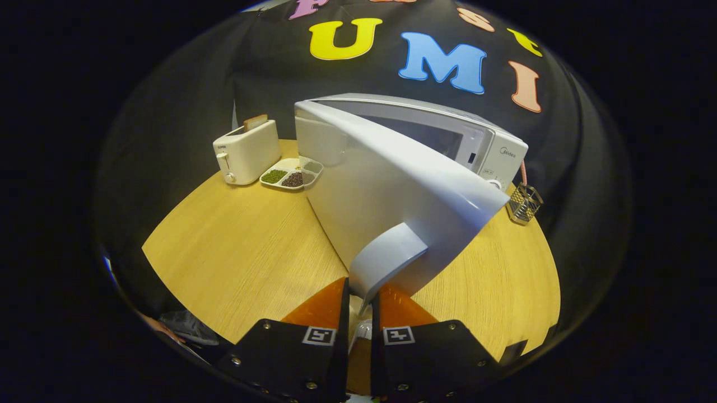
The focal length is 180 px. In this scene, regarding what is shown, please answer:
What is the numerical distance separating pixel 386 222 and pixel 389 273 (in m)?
0.049

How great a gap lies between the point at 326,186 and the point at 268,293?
0.210m

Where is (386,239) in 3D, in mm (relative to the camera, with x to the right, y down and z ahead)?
(14, 22, 110)

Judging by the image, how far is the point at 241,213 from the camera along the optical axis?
363 mm

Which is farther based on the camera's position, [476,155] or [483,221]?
[476,155]

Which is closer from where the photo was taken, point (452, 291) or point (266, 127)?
point (452, 291)

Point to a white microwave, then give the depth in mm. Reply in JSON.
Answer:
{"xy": [493, 151], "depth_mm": 217}

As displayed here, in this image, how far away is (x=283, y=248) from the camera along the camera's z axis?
11.81 inches

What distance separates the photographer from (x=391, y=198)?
0.122 metres

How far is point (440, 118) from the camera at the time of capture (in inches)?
9.17

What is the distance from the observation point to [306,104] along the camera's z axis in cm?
23.2

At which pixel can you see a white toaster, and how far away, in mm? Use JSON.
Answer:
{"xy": [246, 151], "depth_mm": 386}

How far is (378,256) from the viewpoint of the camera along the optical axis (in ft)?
0.345

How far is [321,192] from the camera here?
262 millimetres

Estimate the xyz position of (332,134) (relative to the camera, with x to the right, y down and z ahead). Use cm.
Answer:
(-3.1, -8.5, 16.7)

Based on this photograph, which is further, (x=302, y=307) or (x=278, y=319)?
(x=278, y=319)

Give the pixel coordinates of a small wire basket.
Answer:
(524, 202)

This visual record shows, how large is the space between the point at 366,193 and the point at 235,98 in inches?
41.08

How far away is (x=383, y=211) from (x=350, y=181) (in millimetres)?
51

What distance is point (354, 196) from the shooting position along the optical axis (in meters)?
0.170

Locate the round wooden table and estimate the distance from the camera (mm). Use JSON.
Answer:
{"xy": [234, 252], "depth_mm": 280}

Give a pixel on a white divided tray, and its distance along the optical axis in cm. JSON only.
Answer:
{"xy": [291, 174], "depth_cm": 48.7}
